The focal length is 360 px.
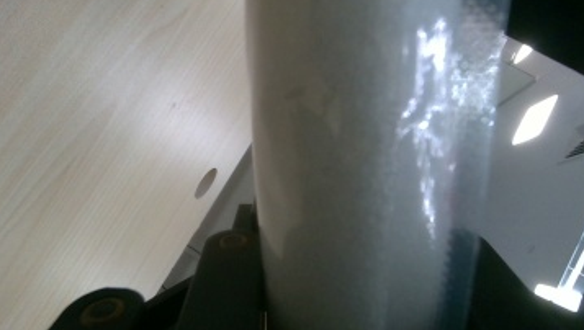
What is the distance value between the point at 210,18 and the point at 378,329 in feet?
0.95

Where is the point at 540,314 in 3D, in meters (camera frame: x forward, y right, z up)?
(0.061, 0.043, -0.026)

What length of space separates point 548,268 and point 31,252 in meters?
2.40

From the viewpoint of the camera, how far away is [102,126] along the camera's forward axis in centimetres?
24.3

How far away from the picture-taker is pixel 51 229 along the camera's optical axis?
250mm

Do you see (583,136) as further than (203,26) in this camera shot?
Yes

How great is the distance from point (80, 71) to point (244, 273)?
0.618 feet

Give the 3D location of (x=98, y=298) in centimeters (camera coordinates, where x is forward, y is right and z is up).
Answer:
(6.6, -3.6, -2.5)

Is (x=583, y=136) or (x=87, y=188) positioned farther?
(x=583, y=136)

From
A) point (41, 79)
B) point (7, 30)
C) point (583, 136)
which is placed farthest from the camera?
point (583, 136)

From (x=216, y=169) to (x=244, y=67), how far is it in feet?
0.54

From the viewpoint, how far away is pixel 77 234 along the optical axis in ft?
0.92

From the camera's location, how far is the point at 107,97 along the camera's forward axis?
232 mm

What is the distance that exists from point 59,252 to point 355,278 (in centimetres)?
28.7

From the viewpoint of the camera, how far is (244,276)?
70 mm

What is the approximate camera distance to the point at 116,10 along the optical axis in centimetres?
20.3

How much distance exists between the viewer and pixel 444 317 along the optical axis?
0.06 meters

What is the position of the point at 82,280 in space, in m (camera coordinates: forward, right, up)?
(0.326, -0.193, -0.106)

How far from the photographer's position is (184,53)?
28.7 centimetres

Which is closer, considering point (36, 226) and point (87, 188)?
point (36, 226)

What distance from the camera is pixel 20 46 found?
16.3 cm

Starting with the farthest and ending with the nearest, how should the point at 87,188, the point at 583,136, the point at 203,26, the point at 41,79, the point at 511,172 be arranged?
the point at 511,172
the point at 583,136
the point at 203,26
the point at 87,188
the point at 41,79

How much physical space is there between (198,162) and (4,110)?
0.890 ft
